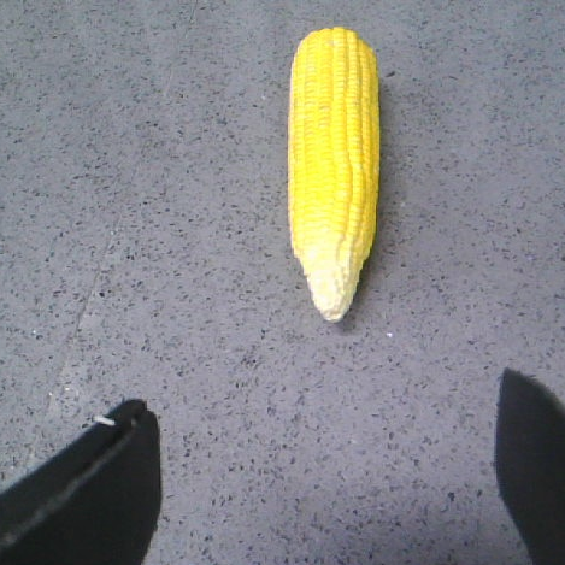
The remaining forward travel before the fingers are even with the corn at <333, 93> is 0.23 metres.
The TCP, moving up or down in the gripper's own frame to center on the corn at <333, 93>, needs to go 0.05 metres up.
